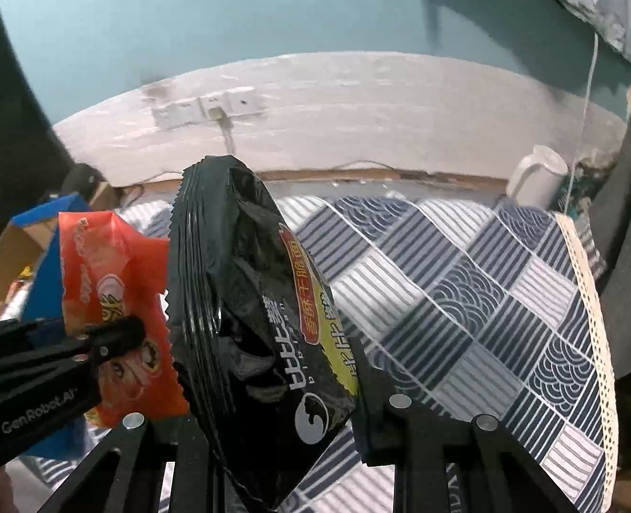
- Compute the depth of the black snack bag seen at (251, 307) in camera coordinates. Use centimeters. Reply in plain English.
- The black snack bag seen at (251, 307) sits about 6.3 cm away.
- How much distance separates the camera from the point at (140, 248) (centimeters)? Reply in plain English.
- Roughly 13.8 cm.
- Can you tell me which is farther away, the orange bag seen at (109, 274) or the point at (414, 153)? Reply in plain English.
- The point at (414, 153) is farther.
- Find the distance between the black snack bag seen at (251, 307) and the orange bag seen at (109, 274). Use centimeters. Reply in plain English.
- ~11.6 cm
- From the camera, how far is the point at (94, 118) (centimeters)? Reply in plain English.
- 70.5 cm from the camera.
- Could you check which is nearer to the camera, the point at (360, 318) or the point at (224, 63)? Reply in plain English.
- The point at (360, 318) is nearer.
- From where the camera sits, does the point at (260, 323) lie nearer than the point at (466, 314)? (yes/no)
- Yes
